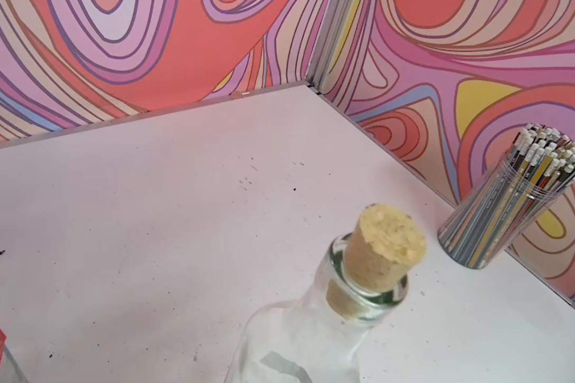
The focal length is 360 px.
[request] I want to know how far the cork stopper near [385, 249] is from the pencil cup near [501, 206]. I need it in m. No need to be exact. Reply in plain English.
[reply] In the real scene, the cork stopper near [385, 249] and the pencil cup near [501, 206] are separated by 0.45 m, point to point.
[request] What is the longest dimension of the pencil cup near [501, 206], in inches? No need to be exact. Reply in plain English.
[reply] The overall length of the pencil cup near [501, 206] works out to 6 in.
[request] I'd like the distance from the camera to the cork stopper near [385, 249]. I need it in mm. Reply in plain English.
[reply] The camera is separated from the cork stopper near [385, 249] by 104 mm.
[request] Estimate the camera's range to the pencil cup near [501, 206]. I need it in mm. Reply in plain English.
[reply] Relative to the camera, the pencil cup near [501, 206] sits at a depth of 462 mm.
